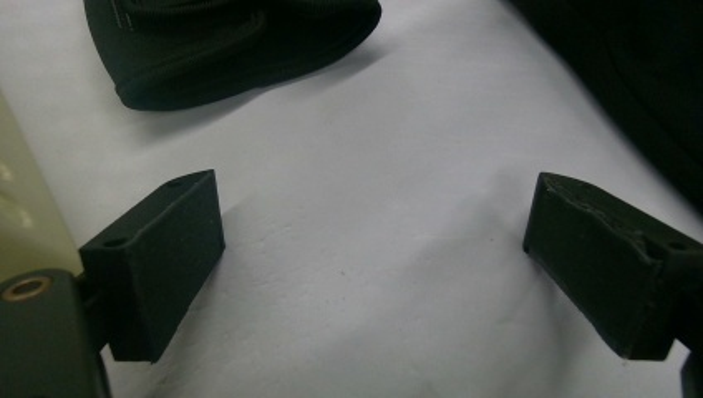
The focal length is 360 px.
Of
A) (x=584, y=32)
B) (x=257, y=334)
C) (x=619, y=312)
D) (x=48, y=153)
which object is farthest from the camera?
(x=584, y=32)

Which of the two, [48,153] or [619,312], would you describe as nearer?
[619,312]

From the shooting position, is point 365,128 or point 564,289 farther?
point 365,128

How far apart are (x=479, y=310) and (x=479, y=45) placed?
97 millimetres

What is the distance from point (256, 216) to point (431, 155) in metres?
0.057

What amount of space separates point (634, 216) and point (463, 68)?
7.9cm

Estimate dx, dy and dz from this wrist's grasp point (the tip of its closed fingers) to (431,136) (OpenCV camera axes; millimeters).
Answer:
(16, -22, 4)

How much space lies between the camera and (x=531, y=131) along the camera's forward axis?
118 mm

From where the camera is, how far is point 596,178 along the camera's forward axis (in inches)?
4.37

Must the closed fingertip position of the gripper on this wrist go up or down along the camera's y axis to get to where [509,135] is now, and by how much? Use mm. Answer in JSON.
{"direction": "up", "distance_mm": 23}

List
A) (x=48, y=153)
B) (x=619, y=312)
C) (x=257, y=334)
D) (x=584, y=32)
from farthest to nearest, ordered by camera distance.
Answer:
(x=584, y=32) → (x=48, y=153) → (x=257, y=334) → (x=619, y=312)

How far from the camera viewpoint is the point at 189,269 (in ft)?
0.249

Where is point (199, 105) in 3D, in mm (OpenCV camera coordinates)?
(-50, -31, 119)

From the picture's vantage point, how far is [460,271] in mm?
97

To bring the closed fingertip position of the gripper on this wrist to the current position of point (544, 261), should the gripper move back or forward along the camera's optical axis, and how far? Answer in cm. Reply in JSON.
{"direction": "back", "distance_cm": 2.6}

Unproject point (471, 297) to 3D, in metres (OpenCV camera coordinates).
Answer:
(0.031, 0.026, 0.094)

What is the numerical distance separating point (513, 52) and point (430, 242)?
83 mm

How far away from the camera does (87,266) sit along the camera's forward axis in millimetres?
58

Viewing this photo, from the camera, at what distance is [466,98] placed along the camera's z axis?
0.404 feet

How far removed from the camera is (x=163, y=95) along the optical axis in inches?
4.27

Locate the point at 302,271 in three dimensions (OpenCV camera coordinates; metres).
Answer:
(-0.013, 0.019, 0.096)

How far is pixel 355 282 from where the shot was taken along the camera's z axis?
0.313 feet

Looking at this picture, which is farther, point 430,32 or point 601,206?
point 430,32

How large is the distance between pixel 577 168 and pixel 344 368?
0.092 m

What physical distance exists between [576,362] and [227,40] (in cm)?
13.0

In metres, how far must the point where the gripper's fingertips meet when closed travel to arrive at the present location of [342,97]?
0.040

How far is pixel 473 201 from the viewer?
0.106 meters
